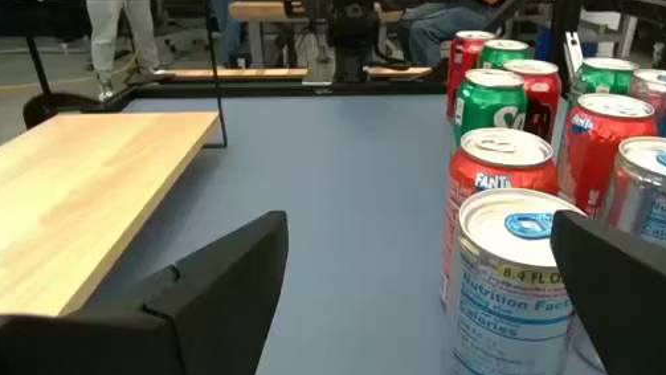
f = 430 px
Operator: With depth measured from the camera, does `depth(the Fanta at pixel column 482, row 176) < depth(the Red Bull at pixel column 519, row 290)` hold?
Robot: no
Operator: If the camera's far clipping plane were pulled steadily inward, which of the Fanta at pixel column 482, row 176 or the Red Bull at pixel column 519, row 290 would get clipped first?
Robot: the Fanta
